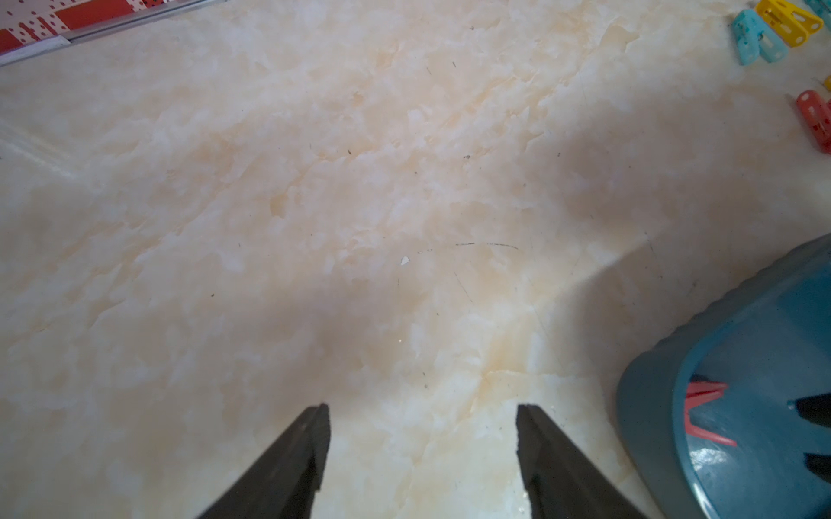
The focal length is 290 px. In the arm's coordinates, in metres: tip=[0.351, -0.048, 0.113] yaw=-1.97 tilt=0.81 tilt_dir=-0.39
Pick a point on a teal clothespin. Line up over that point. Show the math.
Teal clothespin: at (757, 40)
Going straight down, the gripper lands at: (421, 393)
Offset right in the image ~ 0.314 m
Offset up in the image ~ 0.282 m
Image right, in the arm's axes = (cos(yaw), sin(yaw)) = (cos(-1.97), sin(-1.97)) = (-0.389, -0.921)
Image up, in the arm's axes = (-sin(yaw), cos(yaw)) = (0.921, -0.389)
Move = offset right * image right + offset up * image up = 0.314 * (-0.389, -0.921) + 0.282 * (0.921, -0.389) = (0.138, -0.399) m
Target = tip + move = (0.351, -0.048) + (0.138, -0.399) = (0.489, -0.447) m
Distance to move = sqrt(0.138**2 + (-0.399)**2) = 0.422 m
Lined up already (within 0.02 m)? 0.422 >= 0.02, so no
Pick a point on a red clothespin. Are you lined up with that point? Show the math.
Red clothespin: at (702, 392)
Going straight down, the gripper lands at: (421, 393)
Offset right in the image ~ 0.179 m
Offset up in the image ~ 0.001 m
Image right, in the arm's axes = (cos(yaw), sin(yaw)) = (cos(-1.97), sin(-1.97)) = (-0.389, -0.921)
Image up, in the arm's axes = (-sin(yaw), cos(yaw)) = (0.921, -0.389)
Move = offset right * image right + offset up * image up = 0.179 * (-0.389, -0.921) + 0.001 * (0.921, -0.389) = (-0.069, -0.165) m
Target = tip + move = (0.351, -0.048) + (-0.069, -0.165) = (0.282, -0.213) m
Distance to move = sqrt((-0.069)**2 + (-0.165)**2) = 0.179 m
Lined up (within 0.02 m)? 0.179 >= 0.02, so no
